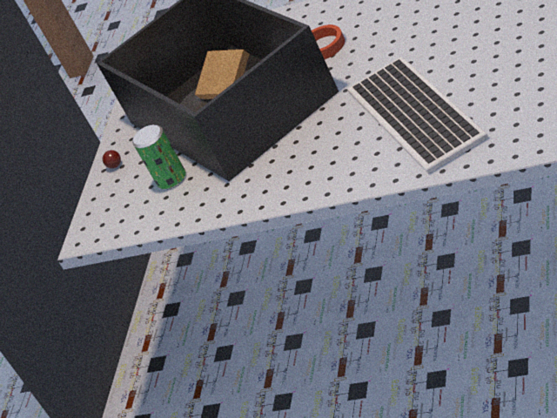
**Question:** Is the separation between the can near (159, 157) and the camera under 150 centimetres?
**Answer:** No.

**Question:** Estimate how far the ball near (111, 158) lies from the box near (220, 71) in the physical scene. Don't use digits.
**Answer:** Twenty-nine centimetres.

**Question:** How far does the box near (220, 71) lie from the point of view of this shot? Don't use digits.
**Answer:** Two hundred ninety-two centimetres.

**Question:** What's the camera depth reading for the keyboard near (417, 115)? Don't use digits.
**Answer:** Two hundred sixty-five centimetres.

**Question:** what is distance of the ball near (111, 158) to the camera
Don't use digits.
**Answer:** Two hundred ninety-three centimetres.

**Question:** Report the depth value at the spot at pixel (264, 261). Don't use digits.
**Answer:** Three hundred fifty-one centimetres.

